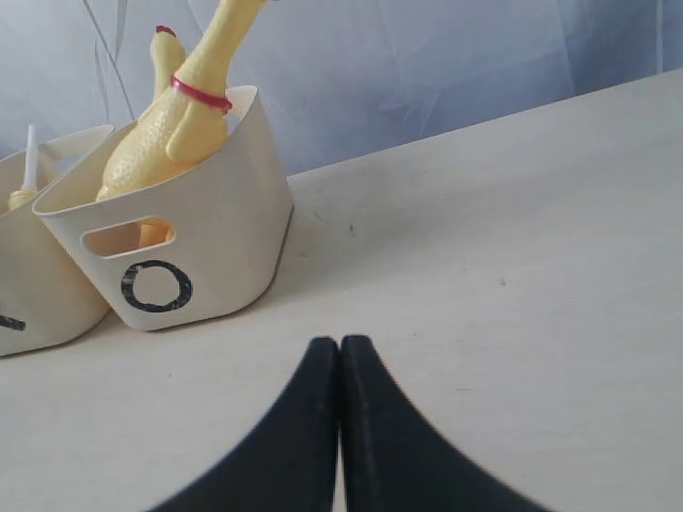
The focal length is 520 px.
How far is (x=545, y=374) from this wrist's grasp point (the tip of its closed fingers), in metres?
0.25

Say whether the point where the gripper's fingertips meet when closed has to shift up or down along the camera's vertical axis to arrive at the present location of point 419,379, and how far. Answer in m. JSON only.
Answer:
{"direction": "down", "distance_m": 0.066}

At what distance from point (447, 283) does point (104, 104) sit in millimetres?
656

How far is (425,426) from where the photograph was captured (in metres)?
0.08

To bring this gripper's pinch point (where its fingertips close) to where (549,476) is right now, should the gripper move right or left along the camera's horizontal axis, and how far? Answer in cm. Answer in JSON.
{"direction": "right", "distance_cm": 10.8}

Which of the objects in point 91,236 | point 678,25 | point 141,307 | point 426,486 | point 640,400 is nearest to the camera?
point 426,486

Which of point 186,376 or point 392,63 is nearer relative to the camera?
point 186,376

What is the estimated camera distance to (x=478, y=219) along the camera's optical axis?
1.610ft

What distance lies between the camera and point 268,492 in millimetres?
62

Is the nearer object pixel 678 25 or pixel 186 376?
pixel 186 376

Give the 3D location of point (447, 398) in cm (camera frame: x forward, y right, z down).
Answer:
(33.3, 6.8, 10.4)

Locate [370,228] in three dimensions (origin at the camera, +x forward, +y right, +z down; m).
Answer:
(0.537, 0.031, -0.005)

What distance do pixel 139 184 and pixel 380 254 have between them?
0.22 metres

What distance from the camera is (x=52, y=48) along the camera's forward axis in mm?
789

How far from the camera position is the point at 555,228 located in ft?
1.45

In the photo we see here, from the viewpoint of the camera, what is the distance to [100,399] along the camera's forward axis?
441 mm

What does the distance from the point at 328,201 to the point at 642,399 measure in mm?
398

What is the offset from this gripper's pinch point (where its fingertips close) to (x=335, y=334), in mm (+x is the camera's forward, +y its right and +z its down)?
(296, -3, 48)

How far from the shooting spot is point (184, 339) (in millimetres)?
474

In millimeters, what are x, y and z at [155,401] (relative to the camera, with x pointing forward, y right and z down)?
(417, -146, 132)

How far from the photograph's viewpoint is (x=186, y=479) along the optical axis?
0.34m

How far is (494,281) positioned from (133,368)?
31.5 centimetres

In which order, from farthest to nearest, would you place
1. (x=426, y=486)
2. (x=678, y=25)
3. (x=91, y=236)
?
(x=678, y=25)
(x=91, y=236)
(x=426, y=486)

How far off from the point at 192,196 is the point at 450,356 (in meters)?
0.23

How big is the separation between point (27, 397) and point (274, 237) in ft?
0.86

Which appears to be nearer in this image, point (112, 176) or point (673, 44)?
point (112, 176)

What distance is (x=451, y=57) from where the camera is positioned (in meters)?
0.75
